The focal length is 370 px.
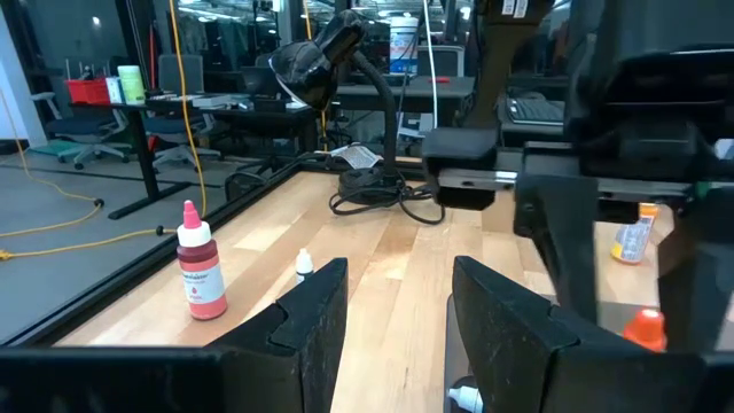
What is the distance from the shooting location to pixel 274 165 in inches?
131.81

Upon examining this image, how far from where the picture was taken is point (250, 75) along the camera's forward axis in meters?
2.457

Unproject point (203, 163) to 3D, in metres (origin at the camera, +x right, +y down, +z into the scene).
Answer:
(-1.716, -0.483, 3.805)

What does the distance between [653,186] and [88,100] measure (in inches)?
114.59

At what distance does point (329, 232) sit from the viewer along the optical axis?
55.0 centimetres

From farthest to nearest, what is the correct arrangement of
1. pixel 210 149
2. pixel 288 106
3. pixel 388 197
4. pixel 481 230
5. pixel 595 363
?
pixel 210 149 > pixel 288 106 > pixel 388 197 > pixel 481 230 > pixel 595 363

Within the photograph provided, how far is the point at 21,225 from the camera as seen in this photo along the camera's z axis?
243.5cm

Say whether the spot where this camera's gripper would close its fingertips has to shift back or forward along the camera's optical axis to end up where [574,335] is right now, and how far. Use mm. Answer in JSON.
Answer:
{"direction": "back", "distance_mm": 47}

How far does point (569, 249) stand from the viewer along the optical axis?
152 millimetres

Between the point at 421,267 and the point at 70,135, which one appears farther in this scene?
the point at 70,135

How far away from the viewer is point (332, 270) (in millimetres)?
93

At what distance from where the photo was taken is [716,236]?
0.138m

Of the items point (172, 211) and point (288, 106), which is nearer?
point (288, 106)

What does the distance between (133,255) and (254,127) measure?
3.438ft

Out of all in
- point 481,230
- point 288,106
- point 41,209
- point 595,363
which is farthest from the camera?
point 41,209

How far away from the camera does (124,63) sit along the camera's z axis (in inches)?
143.97

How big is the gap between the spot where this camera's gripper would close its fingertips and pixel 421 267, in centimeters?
36.0

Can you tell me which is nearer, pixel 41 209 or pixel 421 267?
pixel 421 267

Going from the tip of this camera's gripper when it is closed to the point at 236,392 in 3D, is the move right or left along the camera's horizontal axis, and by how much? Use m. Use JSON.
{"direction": "left", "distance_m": 0.023}

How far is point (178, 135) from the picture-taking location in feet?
11.955

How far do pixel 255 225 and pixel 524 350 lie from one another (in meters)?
0.540

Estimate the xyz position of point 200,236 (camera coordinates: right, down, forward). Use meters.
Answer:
(-0.156, 0.024, 0.339)

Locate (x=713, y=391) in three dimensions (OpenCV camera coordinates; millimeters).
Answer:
(33, 18, 36)

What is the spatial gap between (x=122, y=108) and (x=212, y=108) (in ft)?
2.160

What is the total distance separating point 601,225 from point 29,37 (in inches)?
193.46

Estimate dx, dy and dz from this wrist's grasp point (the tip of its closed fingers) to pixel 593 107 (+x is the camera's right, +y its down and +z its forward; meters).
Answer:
(0.082, -0.062, 0.042)

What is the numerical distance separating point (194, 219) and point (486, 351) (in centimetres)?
31.8
